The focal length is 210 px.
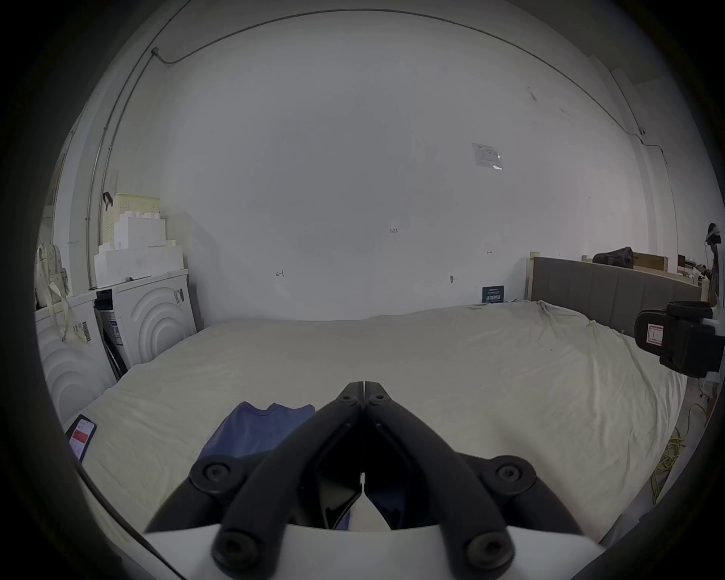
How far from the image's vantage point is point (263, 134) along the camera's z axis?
96.7cm

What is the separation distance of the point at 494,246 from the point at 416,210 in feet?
1.80

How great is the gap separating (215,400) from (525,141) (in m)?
2.18

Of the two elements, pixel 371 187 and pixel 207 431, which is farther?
pixel 371 187

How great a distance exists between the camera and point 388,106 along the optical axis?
96.5 cm

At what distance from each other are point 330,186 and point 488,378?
1.11 metres

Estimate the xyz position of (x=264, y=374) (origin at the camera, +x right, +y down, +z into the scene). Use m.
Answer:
(-0.302, 0.258, 0.578)

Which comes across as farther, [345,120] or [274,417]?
[345,120]

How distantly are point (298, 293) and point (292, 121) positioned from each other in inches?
40.86

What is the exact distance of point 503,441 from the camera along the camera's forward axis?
0.942 feet

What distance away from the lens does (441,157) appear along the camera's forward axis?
1041mm

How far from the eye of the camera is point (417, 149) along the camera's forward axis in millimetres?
1030

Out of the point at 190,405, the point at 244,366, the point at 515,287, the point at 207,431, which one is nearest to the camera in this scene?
the point at 207,431

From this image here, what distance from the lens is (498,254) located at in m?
1.16

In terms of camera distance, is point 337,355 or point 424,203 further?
point 424,203

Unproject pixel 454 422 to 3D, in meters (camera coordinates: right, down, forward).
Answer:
(0.192, 0.280, 0.370)

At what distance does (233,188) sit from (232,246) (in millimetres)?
350

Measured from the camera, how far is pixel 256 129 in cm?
95.6

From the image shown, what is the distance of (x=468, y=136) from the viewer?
1.01 meters

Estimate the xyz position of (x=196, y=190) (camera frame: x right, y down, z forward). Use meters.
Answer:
(-1.071, -0.643, 1.007)

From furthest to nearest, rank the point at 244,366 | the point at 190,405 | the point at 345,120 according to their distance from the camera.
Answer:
the point at 345,120, the point at 244,366, the point at 190,405

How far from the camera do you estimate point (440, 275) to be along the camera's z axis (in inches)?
45.94

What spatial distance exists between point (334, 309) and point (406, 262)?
1.554ft
